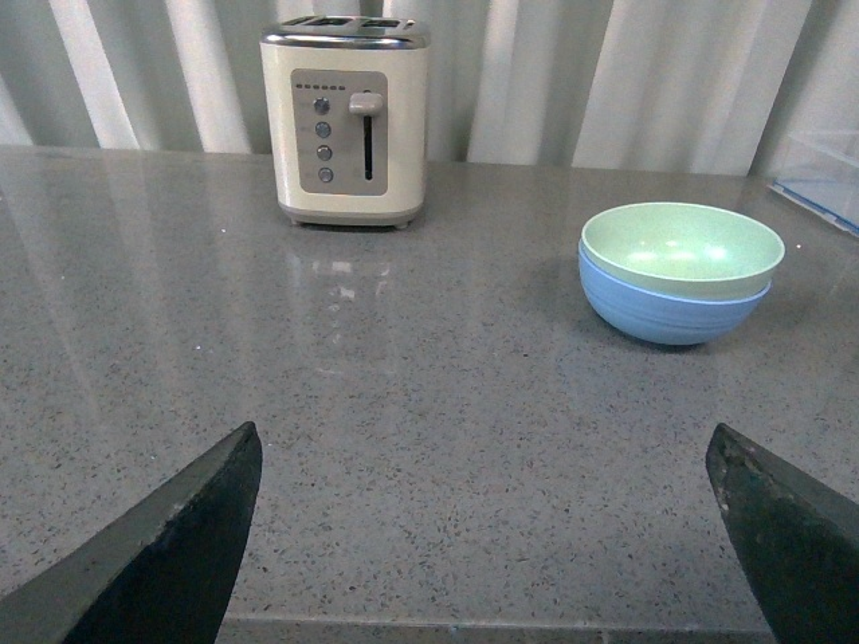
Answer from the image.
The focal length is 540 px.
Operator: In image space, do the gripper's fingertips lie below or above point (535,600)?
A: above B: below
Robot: A
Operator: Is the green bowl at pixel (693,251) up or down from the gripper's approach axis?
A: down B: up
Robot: A
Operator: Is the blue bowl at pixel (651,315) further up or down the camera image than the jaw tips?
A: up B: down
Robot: A
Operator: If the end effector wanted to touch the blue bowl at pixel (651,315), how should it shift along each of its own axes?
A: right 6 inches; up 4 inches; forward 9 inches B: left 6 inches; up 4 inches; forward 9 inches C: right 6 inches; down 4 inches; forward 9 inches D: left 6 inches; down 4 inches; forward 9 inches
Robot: C
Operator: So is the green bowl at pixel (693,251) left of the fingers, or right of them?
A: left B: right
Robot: B
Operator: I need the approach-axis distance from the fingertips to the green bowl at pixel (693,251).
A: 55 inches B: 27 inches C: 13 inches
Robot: C
